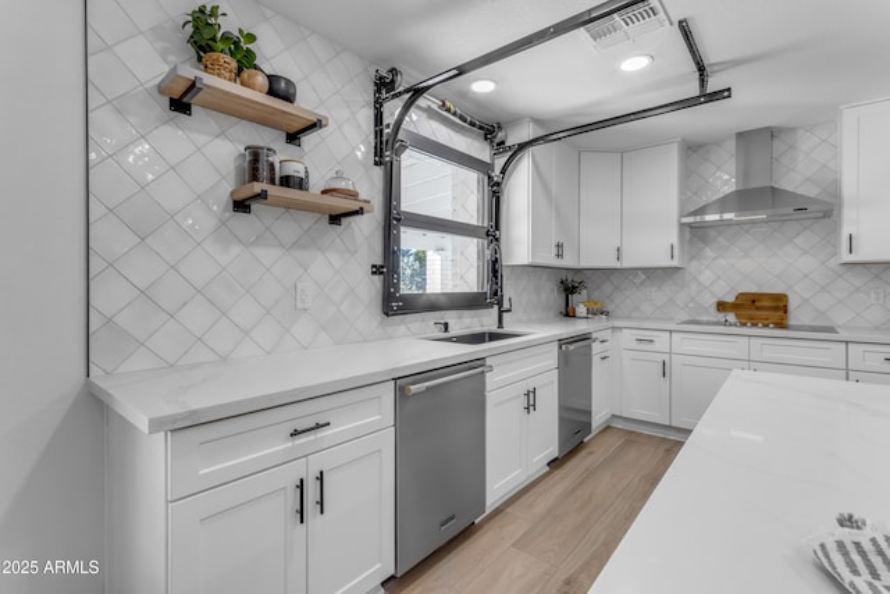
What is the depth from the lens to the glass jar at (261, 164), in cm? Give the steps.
Edges: (261, 145), (261, 183)
True size across the line of sight: about 15.3 cm
Apparent size = 183 - 145 = 38 px
Focal length: about 440 px
Depth = focal length * true size / apparent size = 440 * 15.3 / 38 = 177.2 cm
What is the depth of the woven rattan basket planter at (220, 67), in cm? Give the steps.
Edges: (202, 59), (238, 72)
True size across the line of sight: about 14.3 cm
Apparent size = sqrt((238 - 202)^2 + (72 - 59)^2) = 38 px
Depth = focal length * true size / apparent size = 440 * 14.3 / 38 = 165.6 cm
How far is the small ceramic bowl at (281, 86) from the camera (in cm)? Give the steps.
Edges: (267, 74), (294, 103)
True size across the line of sight: about 16.1 cm
Apparent size = sqrt((294 - 267)^2 + (103 - 74)^2) = 40 px
Depth = focal length * true size / apparent size = 440 * 16.1 / 40 = 177.1 cm
